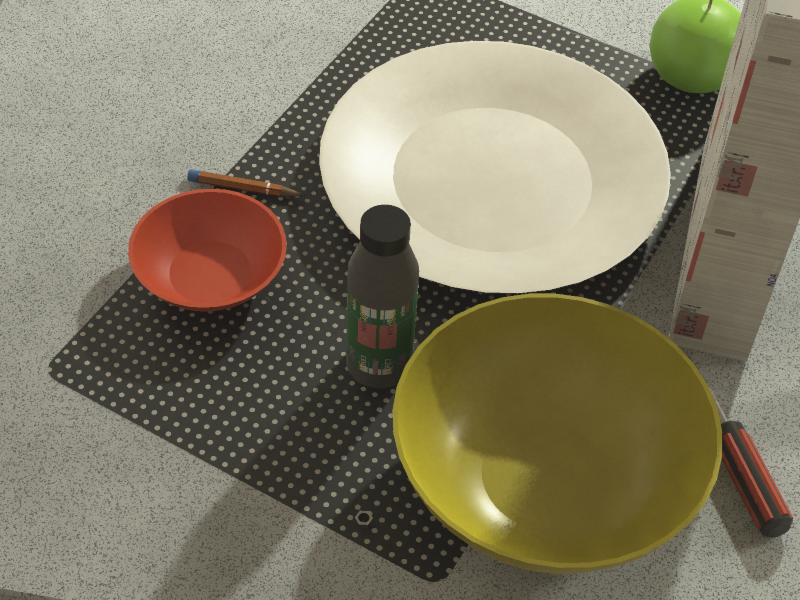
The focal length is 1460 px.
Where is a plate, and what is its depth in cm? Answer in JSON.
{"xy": [499, 164], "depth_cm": 108.8}
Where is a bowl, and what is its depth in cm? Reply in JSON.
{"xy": [557, 432], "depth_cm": 93.8}
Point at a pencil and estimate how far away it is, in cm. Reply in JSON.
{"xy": [241, 184], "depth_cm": 106.0}
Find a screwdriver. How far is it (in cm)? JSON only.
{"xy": [752, 478], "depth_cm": 90.2}
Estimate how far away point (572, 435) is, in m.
0.94
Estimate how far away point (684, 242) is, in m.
1.05
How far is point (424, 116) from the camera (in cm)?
111.5
